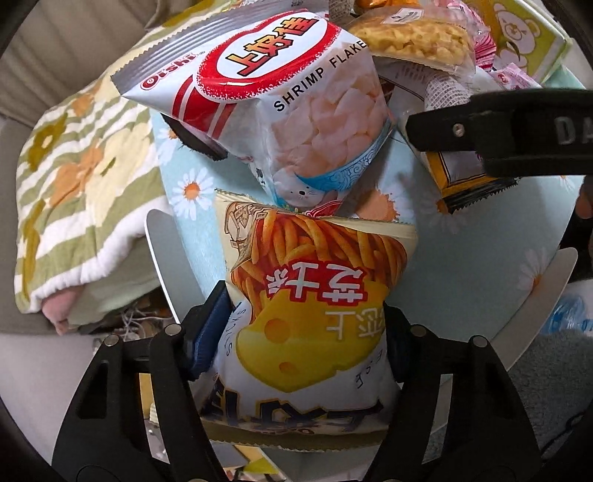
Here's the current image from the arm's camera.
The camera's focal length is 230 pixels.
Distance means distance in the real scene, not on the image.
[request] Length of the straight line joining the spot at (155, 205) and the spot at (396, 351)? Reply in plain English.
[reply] Around 42 centimetres, point to point.
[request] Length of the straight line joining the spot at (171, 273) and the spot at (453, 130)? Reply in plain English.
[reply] Around 16 centimetres, point to point.
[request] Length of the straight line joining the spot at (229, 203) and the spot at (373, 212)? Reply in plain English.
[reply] Around 9 centimetres, point to point.
